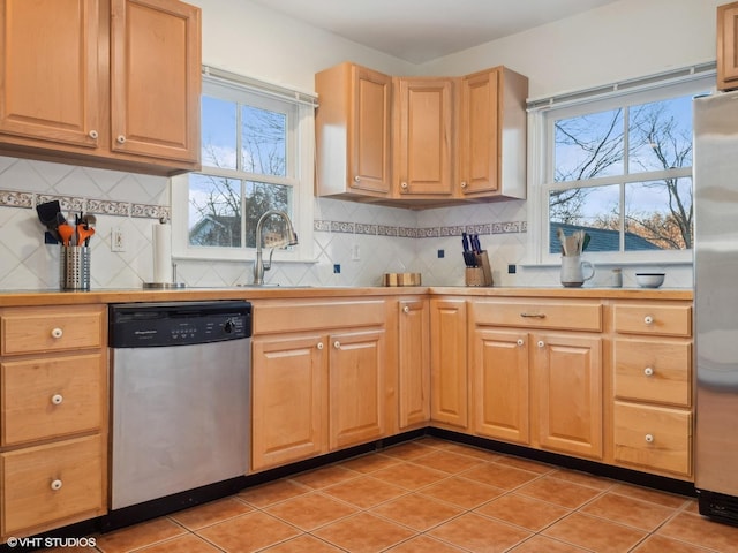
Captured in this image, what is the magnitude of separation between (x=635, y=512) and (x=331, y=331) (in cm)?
149

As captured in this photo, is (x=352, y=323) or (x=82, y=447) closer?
(x=82, y=447)

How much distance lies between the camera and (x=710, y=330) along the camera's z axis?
2299mm

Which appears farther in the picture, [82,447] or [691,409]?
[691,409]

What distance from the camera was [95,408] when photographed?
2.05 meters

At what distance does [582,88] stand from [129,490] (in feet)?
10.1

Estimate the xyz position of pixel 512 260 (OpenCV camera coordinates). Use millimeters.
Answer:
(904, -98, 3744)

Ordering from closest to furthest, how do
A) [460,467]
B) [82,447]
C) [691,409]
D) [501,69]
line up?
[82,447] → [691,409] → [460,467] → [501,69]

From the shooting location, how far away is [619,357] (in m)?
2.66

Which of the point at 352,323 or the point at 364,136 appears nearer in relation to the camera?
the point at 352,323

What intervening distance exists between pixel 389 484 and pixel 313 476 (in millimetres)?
368

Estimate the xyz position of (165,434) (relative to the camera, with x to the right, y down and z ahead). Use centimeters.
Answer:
(-75, 59, 221)

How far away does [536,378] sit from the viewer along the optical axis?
294cm

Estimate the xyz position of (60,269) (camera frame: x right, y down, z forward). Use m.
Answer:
(-1.30, -0.03, 2.51)

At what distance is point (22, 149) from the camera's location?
7.68 feet

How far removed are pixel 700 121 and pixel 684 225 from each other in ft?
3.17

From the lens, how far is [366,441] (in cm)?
302

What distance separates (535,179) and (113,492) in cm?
285

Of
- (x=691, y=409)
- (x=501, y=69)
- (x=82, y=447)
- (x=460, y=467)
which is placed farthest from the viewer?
(x=501, y=69)

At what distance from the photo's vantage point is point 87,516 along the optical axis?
6.67 ft

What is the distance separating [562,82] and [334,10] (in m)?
1.41

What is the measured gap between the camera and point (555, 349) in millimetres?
2877

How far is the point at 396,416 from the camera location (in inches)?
125
